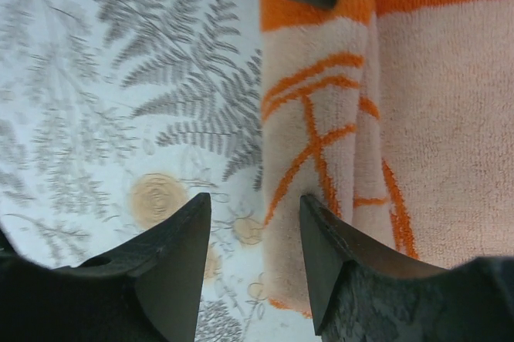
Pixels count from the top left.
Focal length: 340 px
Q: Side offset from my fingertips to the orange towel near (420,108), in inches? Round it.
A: From here, 3 inches right.
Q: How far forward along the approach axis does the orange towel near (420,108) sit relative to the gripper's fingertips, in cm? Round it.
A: It's 3 centimeters.
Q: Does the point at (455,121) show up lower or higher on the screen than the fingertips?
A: In the photo, the point at (455,121) appears higher than the fingertips.
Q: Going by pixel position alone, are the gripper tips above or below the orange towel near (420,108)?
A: In the picture, the gripper tips are below the orange towel near (420,108).
